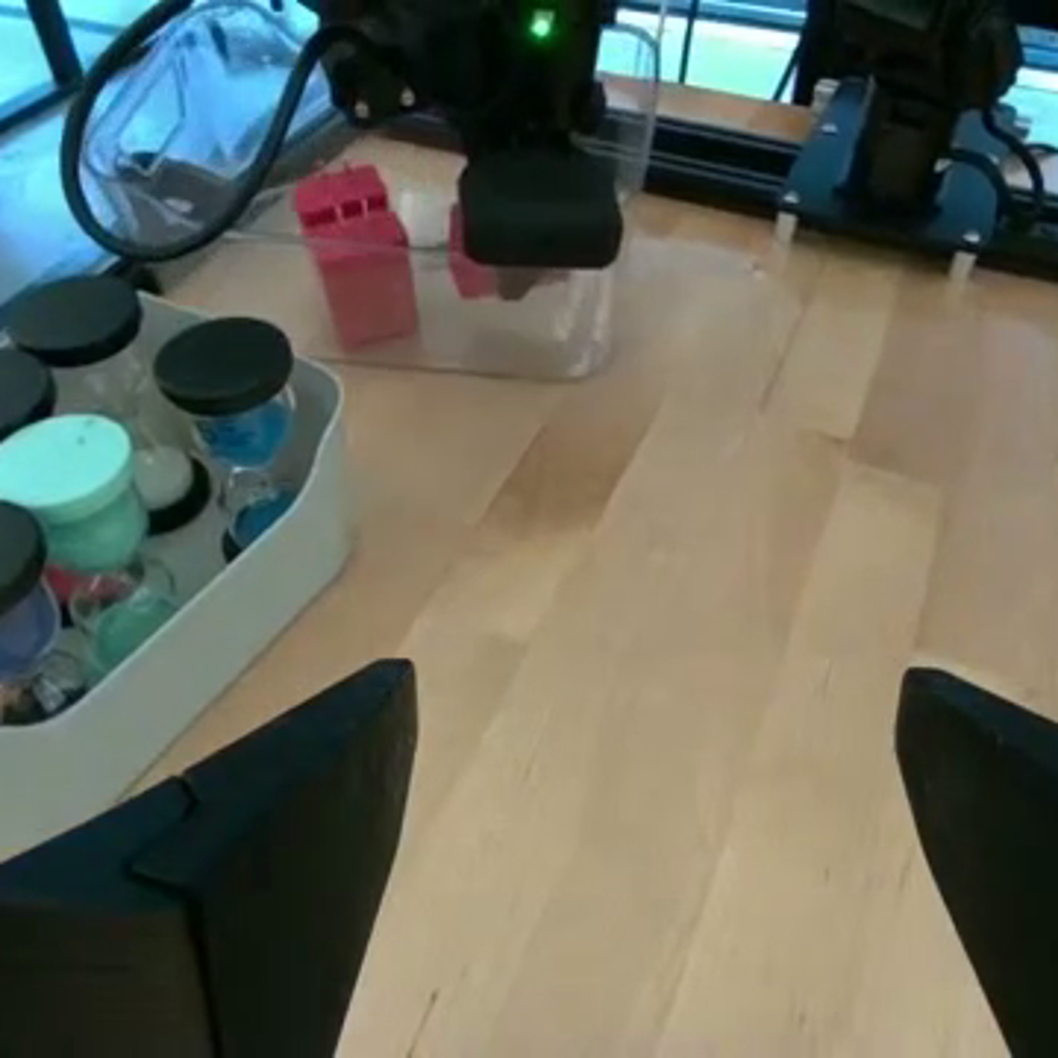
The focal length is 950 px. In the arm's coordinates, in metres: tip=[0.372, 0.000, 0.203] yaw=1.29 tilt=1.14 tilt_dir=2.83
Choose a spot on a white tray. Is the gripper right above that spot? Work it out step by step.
White tray: at (10, 783)
Going straight down, the gripper lands: below the image
Error right in the image ≈ -0.163 m
Error up in the image ≈ 0.082 m
Image right, in the arm's axes = (cos(yaw), sin(yaw)) = (cos(1.29), sin(1.29)) = (0.277, 0.961)
Image up, in the arm's axes = (-sin(yaw), cos(yaw)) = (-0.961, 0.277)
Move = error right × image right + error up × image up = -0.163 × (0.277, 0.961) + 0.082 × (-0.961, 0.277) = (-0.124, -0.134) m
Goal = tip + move = (0.372, 0.000) + (-0.124, -0.134) = (0.248, -0.134) m
Length of the move = √((-0.124)² + (-0.134)²) = 0.183 m
Lined up (within 0.02 m)? 0.183 ≥ 0.02, so no
